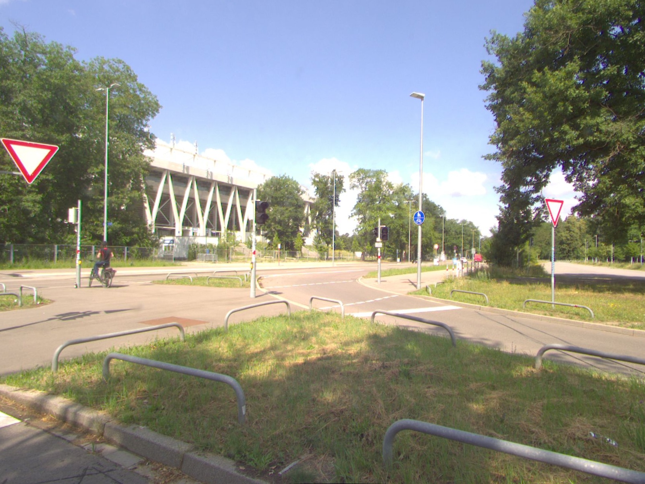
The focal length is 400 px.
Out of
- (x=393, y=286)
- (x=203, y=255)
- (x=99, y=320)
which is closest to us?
(x=99, y=320)

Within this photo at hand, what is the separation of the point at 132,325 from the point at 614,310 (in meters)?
12.0

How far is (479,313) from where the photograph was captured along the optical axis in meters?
10.9

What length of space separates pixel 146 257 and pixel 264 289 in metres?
37.0

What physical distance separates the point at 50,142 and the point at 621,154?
18.8m

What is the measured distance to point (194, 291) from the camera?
14718 millimetres

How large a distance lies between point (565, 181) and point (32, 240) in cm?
4546

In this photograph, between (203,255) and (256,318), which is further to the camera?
(203,255)

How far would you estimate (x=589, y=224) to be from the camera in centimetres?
2712

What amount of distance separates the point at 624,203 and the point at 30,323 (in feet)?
59.5

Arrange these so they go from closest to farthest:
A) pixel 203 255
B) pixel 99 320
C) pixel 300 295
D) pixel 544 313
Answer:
1. pixel 99 320
2. pixel 544 313
3. pixel 300 295
4. pixel 203 255

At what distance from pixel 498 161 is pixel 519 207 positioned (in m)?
2.31

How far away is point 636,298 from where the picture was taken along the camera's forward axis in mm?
13996

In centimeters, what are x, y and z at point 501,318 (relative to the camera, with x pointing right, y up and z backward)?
(461, -188, -999)

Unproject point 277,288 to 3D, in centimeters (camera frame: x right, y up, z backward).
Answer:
(-194, -196, -1711)

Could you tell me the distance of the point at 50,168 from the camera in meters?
7.92

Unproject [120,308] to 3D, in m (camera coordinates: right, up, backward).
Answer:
(-5.07, -1.61, -10.12)

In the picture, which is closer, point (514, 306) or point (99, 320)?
point (99, 320)

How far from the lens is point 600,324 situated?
8787mm

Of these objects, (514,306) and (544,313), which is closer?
(544,313)

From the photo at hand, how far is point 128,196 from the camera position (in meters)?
46.0

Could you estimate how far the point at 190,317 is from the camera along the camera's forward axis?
9.05 meters

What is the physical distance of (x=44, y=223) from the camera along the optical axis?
40.3 meters
